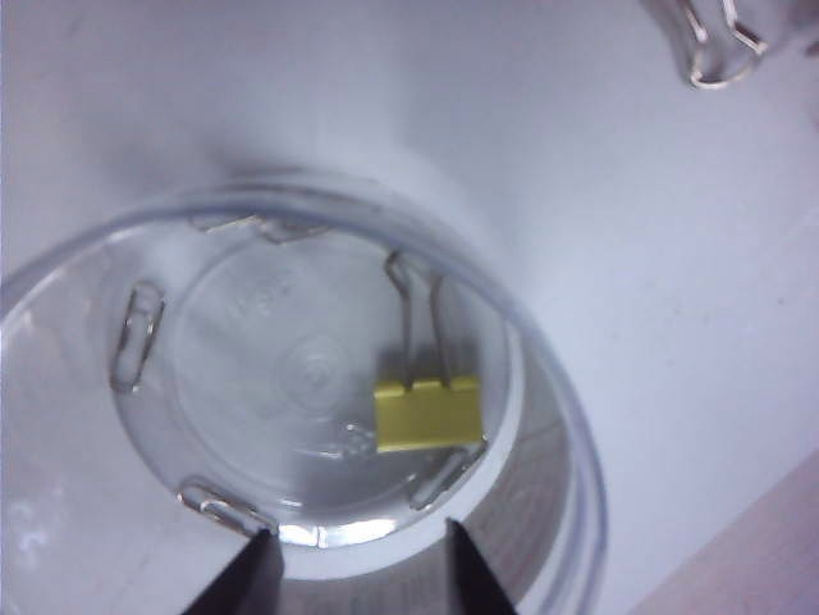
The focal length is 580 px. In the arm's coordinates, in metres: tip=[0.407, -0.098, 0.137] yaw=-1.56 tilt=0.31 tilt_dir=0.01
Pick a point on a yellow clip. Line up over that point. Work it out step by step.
Yellow clip: at (430, 415)
Going straight down, the gripper lands at: (381, 435)
Gap right in the image ≈ 0.012 m
Gap up in the image ≈ 0.004 m
Image right, in the arm's axes = (cos(yaw), sin(yaw)) = (cos(-1.56), sin(-1.56)) = (0.011, -1.000)
Image up, in the arm's axes = (-sin(yaw), cos(yaw)) = (1.000, 0.011)
Move = gap right · image right + gap up · image up = 0.012 · (0.011, -1.000) + 0.004 · (1.000, 0.011) = (0.004, -0.012) m
Target = tip + move = (0.407, -0.098) + (0.004, -0.012) = (0.411, -0.110) m
Length of the move = √(0.004² + (-0.012)²) = 0.013 m
Lined up before the move (within 0.02 m)? 0.013 < 0.02, so yes
